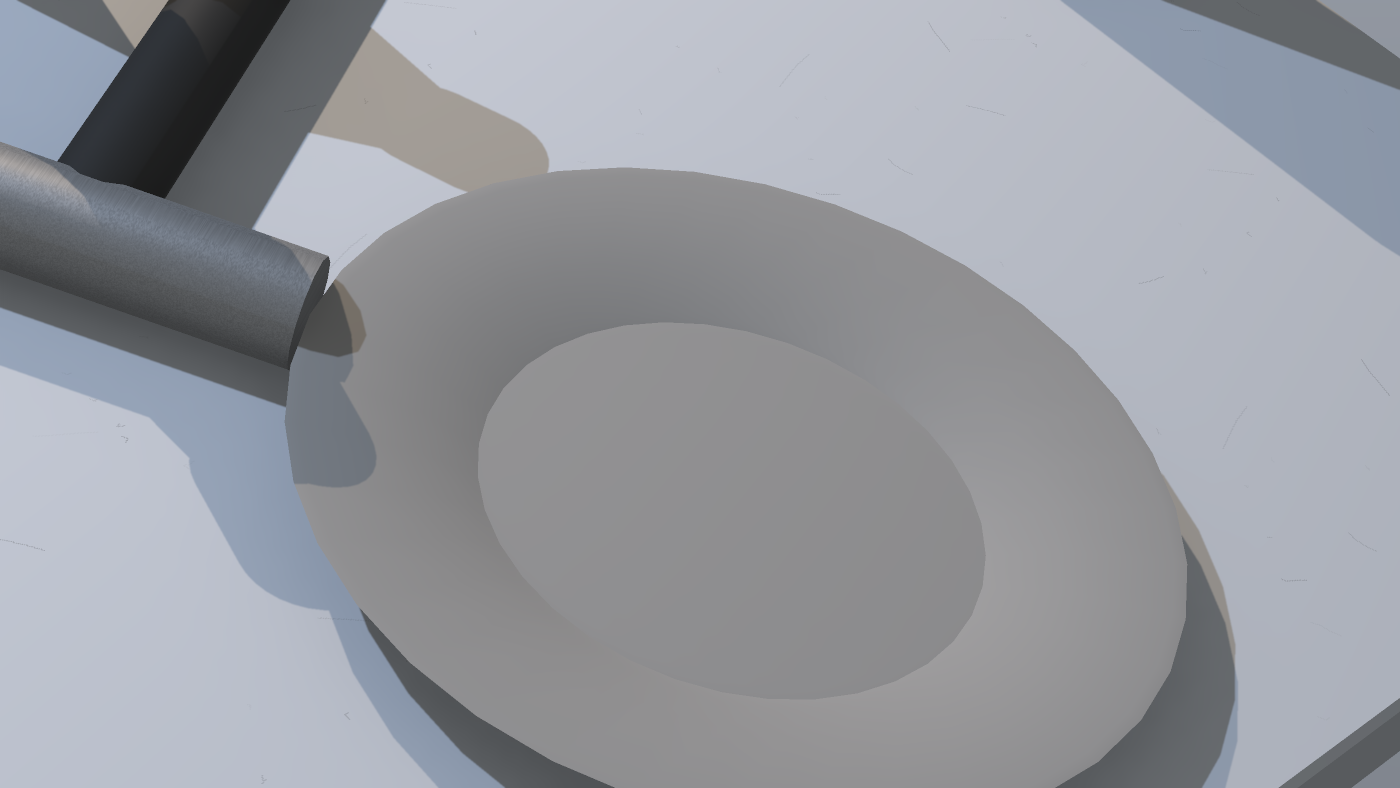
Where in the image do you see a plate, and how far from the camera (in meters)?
(733, 491), 0.690 meters

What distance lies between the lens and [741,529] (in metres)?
0.681

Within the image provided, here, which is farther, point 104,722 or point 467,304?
point 467,304

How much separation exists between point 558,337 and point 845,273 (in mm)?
77

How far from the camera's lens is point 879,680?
25.88 inches

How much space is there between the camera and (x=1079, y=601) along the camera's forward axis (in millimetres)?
681

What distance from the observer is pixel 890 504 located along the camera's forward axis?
27.53 inches

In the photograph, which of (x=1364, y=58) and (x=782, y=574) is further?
(x=1364, y=58)

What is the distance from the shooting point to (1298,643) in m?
0.705

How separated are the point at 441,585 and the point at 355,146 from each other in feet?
0.517

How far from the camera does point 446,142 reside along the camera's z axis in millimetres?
763

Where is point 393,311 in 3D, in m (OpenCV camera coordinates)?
(-0.069, -0.019, 0.693)

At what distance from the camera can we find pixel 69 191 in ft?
2.213

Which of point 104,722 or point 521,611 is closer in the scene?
point 104,722

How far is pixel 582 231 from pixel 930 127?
5.09 inches

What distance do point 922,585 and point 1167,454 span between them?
0.303ft

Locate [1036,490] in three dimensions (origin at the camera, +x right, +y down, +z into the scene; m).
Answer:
(0.078, 0.022, 0.707)

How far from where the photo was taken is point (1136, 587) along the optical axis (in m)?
0.685
